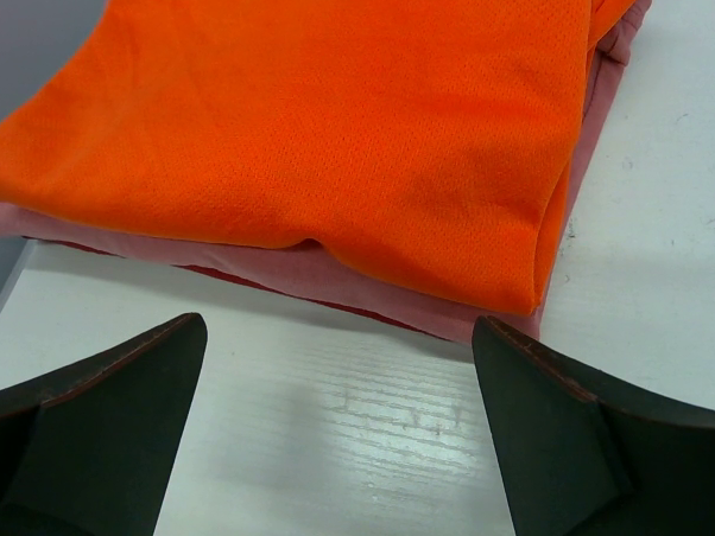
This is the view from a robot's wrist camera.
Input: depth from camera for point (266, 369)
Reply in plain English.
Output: The camera is separated from point (266, 369) by 8.3 in.
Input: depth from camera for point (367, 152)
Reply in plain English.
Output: The camera is separated from point (367, 152) by 5.7 in.
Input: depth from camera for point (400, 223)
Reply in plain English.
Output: The camera is separated from point (400, 223) by 5.6 in.
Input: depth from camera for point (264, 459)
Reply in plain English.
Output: The camera is separated from point (264, 459) by 7.6 in.
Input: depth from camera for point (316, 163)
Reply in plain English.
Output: The camera is separated from point (316, 163) by 5.7 in.
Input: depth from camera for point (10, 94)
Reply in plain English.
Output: The camera is separated from point (10, 94) by 11.8 in.
